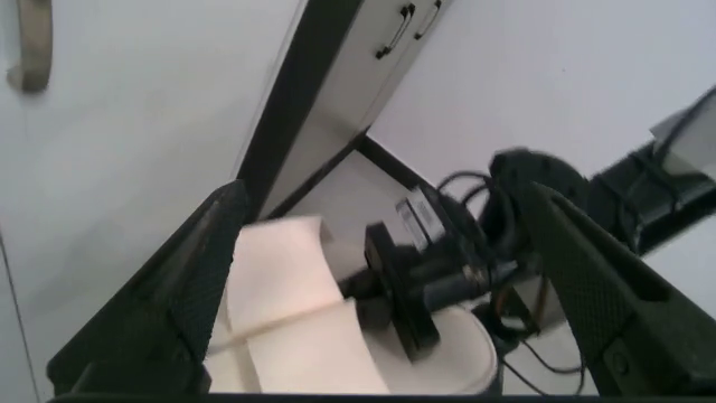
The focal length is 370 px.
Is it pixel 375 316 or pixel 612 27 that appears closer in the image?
pixel 375 316

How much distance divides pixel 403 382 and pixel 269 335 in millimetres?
110

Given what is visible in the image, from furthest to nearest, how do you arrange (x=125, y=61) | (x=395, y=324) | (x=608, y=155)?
(x=608, y=155), (x=395, y=324), (x=125, y=61)

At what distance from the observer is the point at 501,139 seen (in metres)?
1.260

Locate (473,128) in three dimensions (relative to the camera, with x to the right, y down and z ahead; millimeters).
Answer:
(391, -255, 1221)

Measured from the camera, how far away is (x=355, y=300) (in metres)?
0.279

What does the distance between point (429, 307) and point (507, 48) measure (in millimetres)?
1024

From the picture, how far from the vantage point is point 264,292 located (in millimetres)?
263

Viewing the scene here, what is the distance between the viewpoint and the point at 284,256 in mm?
284

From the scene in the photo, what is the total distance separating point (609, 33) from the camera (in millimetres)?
964

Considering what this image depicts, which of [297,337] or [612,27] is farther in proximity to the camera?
[612,27]

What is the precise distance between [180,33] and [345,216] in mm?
985

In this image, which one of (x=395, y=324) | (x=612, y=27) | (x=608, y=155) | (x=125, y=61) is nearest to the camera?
(x=125, y=61)

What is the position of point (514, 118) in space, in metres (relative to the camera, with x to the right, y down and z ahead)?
(0.511, -0.280, 1.185)

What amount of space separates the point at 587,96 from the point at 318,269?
1117 millimetres

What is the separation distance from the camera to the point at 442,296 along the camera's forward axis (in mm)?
247

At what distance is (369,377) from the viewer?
23.6 centimetres

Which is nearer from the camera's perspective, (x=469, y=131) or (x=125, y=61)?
(x=125, y=61)

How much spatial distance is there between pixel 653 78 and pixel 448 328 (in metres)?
1.122

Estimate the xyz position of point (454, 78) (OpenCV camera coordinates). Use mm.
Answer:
(300, -383, 1117)

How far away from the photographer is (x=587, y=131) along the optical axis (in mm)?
1124

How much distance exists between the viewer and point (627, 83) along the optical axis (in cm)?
102.3

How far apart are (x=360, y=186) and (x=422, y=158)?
0.255 meters
